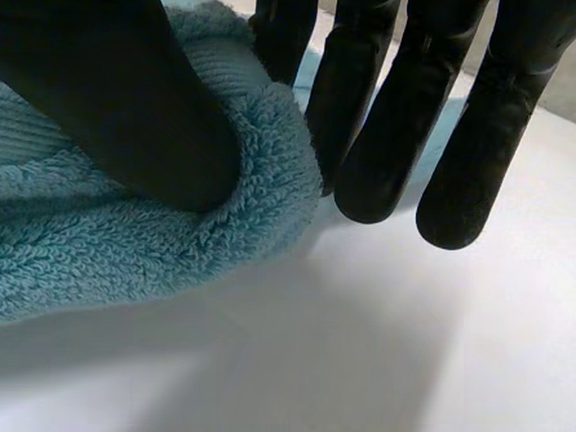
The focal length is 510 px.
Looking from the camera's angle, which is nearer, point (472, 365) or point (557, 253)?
point (472, 365)

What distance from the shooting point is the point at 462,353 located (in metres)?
0.308

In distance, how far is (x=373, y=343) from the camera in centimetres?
30.0

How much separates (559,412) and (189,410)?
0.215m

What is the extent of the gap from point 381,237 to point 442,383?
112 mm

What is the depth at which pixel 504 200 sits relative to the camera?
43.0 centimetres

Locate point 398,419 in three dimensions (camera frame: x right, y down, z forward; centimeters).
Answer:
(6.0, 11.0, 27.0)

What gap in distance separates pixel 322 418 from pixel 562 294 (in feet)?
0.701

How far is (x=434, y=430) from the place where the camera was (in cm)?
27.0

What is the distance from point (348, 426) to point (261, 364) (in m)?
0.056

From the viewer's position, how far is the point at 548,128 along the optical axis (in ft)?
1.815

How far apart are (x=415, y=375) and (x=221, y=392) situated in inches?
4.42

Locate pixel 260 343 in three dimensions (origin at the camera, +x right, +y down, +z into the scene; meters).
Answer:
(-0.016, 0.072, 0.284)

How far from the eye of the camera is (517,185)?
451mm

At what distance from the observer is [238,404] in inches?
10.13

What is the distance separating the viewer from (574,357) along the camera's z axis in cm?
32.4

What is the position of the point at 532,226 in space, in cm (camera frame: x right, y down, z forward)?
(20.0, 0.8, 41.2)

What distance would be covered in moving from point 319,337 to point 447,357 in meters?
0.080

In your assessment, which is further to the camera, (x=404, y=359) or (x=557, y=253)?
(x=557, y=253)

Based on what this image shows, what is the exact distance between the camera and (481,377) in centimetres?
29.8
